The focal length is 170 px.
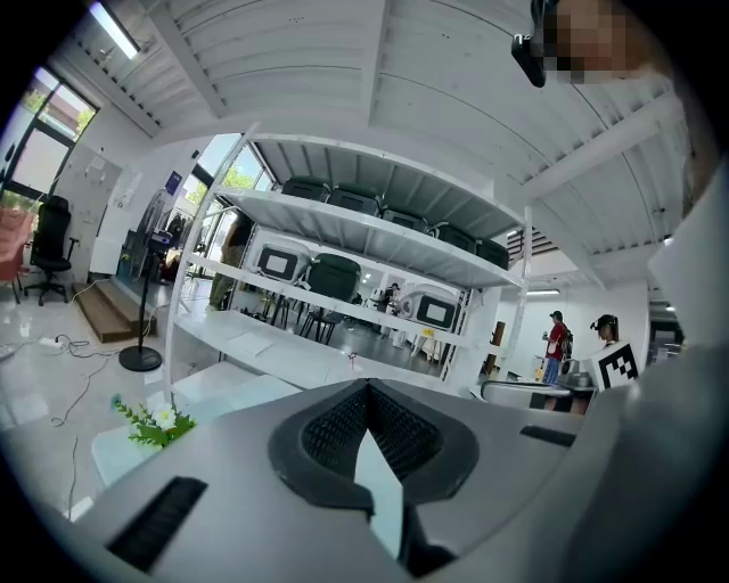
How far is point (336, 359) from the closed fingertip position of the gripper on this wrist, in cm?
109.1

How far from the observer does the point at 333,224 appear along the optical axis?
943 mm

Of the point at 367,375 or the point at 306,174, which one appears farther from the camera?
the point at 306,174

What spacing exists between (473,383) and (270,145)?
2333 mm

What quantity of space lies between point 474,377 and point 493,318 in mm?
527

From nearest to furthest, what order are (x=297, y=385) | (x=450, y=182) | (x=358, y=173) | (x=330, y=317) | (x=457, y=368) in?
1. (x=297, y=385)
2. (x=450, y=182)
3. (x=358, y=173)
4. (x=457, y=368)
5. (x=330, y=317)

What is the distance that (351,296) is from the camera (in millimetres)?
974

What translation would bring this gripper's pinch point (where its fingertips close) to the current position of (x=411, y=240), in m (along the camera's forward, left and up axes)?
(0.684, -0.218, 0.309)

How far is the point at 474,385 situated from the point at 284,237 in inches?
79.77

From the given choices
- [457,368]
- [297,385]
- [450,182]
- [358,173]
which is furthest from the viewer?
[457,368]

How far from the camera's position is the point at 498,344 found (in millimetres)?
3400

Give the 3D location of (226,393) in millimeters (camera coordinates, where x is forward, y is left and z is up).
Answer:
(412, 440, -317)

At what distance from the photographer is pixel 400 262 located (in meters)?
1.308

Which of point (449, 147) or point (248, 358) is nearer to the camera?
point (248, 358)

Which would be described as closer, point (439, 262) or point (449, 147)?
point (439, 262)

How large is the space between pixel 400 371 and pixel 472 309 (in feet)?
2.667

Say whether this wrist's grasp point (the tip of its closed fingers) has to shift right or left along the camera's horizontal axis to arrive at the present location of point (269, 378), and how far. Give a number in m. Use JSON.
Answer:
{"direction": "left", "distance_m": 0.394}

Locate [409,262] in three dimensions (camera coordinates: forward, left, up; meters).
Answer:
(1.237, -0.329, 0.231)

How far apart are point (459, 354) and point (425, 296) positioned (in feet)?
2.640

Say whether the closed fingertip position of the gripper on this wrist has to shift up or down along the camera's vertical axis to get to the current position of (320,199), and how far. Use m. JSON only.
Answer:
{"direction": "up", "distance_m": 0.581}

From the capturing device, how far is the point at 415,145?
53.46 inches

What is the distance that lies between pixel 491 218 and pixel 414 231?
0.712m

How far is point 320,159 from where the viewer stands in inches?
37.39

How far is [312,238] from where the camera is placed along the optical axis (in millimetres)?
1327

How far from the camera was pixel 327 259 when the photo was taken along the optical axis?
3.087 feet

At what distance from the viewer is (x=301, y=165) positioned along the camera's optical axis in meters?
1.035

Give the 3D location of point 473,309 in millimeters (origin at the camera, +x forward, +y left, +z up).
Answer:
(1340, -935, -134)
